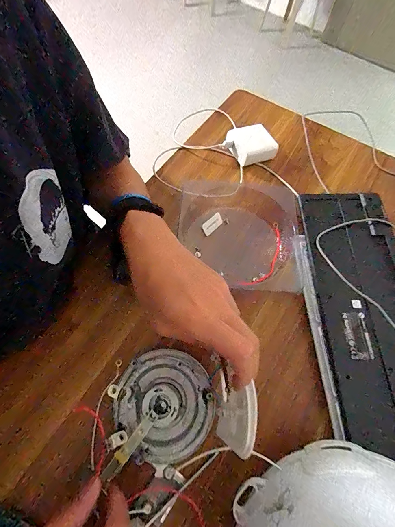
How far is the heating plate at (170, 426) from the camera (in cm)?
29.0
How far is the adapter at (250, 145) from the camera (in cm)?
45.3
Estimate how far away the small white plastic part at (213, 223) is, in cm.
39.7
